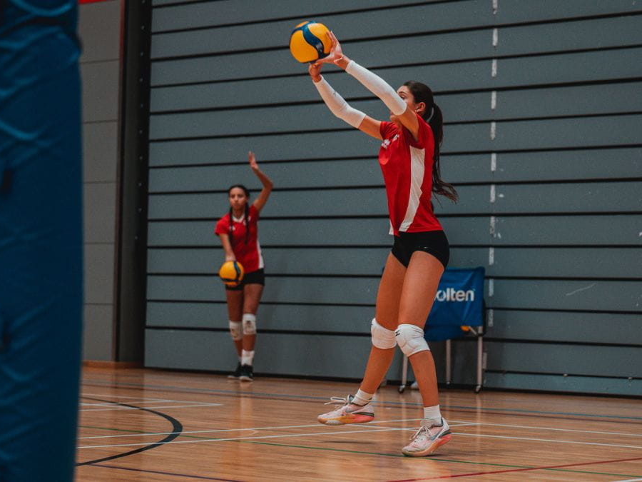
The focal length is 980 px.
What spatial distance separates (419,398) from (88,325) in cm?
480

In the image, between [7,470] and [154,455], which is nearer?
[7,470]

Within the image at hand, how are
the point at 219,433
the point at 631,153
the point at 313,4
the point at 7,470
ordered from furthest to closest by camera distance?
the point at 313,4 > the point at 631,153 > the point at 219,433 > the point at 7,470

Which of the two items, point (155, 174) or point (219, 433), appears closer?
point (219, 433)

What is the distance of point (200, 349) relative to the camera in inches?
422

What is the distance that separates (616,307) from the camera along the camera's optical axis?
844 cm

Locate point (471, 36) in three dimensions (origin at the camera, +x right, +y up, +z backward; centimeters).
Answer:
(143, 194, -924)

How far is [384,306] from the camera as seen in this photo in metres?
4.94

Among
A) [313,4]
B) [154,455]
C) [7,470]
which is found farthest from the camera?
[313,4]

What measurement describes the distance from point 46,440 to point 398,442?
138 inches

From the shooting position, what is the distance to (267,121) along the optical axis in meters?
10.4

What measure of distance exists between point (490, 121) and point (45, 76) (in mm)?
7734

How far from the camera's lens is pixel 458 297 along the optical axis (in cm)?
843

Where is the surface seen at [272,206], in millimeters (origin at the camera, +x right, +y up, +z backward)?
(-513, 368, -10329)

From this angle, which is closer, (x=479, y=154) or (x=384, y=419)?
(x=384, y=419)

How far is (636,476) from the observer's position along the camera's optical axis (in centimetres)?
372

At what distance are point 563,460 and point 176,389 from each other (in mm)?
4720

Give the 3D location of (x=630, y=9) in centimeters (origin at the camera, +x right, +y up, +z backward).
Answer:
(272, 203, -849)

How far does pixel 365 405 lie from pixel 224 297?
5528 millimetres

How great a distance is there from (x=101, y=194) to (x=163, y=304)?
1451mm

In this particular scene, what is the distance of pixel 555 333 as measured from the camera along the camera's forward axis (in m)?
8.70

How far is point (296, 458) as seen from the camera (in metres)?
4.20

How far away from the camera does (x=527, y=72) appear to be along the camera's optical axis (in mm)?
8927
